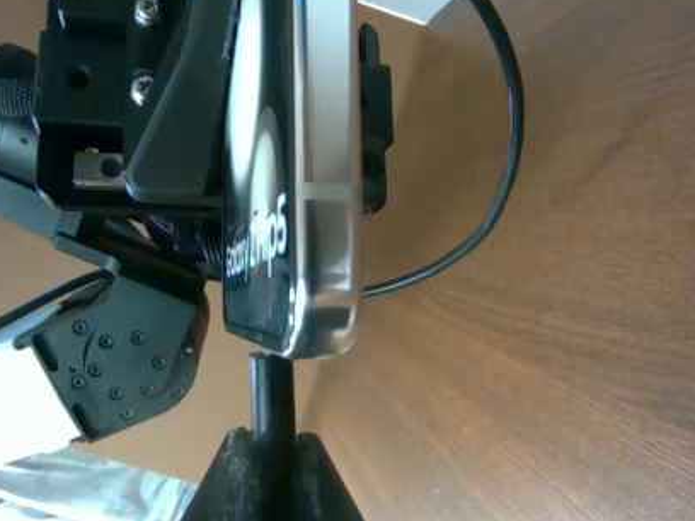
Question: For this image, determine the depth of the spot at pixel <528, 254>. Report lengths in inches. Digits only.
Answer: 16.5

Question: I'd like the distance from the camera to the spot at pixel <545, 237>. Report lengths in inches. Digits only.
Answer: 15.9

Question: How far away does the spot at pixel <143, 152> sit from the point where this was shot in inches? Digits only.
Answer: 4.7

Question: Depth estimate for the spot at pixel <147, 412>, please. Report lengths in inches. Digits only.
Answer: 9.2

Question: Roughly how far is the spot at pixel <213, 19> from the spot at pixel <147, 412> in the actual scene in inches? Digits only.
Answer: 7.3

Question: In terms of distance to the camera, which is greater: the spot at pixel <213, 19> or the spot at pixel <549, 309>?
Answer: spot at pixel <549, 309>

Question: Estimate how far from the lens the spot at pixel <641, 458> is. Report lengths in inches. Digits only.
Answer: 10.8

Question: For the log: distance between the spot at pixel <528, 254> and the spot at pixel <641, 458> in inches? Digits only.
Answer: 6.9

